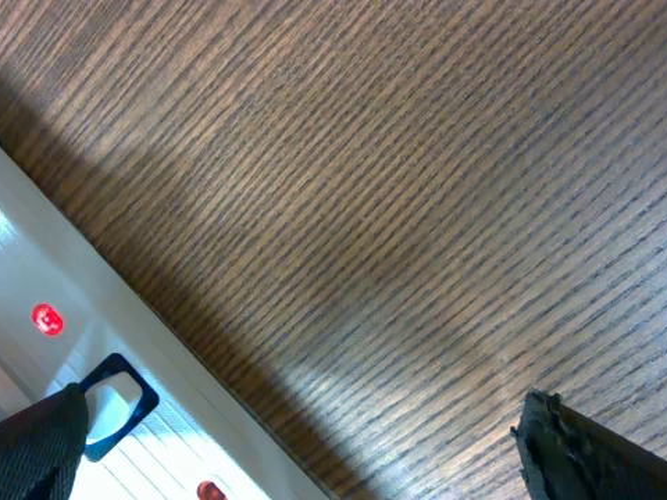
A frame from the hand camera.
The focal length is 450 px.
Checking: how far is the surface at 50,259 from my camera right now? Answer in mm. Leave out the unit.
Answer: 96
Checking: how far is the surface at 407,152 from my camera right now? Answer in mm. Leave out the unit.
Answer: 102
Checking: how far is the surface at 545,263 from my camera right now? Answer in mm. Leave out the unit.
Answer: 102
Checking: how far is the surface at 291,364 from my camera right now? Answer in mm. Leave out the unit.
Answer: 113
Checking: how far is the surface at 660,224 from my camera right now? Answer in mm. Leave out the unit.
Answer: 98
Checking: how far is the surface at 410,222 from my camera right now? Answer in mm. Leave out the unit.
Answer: 104
